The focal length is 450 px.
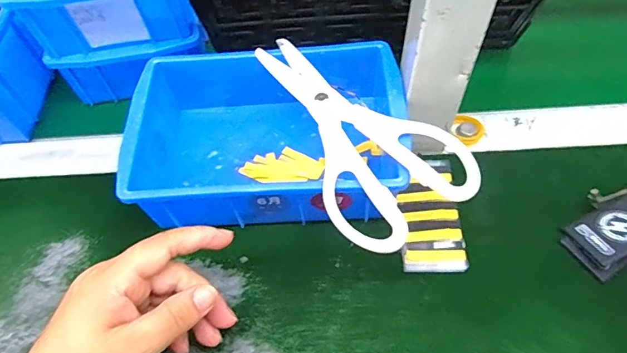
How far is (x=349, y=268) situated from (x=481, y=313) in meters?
0.094

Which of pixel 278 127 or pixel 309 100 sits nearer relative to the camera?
pixel 309 100

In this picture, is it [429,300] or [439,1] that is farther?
[429,300]

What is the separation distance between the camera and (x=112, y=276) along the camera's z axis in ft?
0.769

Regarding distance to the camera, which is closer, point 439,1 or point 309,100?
point 439,1

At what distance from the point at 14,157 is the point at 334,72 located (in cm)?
29.5

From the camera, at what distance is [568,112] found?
15.68 inches

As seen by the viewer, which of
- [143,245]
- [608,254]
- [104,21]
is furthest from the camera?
[104,21]

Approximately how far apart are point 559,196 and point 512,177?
37 mm

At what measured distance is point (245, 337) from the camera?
0.991ft

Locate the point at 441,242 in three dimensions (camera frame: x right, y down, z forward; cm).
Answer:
(9.4, 4.9, 32.8)

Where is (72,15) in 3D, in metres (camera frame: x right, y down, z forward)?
(-0.190, -0.126, 0.350)

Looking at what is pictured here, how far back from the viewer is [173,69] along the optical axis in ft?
1.194

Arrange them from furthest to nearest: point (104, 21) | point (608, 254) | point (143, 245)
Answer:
point (104, 21), point (608, 254), point (143, 245)

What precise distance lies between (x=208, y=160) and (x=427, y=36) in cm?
20.5

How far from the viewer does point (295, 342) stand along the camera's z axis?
298 mm

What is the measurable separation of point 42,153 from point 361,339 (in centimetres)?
32.2

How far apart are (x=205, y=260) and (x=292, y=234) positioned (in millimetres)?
68

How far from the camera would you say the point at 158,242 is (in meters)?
0.251

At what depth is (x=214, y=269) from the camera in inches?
13.03

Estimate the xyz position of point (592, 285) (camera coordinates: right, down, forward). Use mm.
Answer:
(194, 76, 310)

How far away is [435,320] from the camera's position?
30.0 centimetres

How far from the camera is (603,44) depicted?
2.275 feet
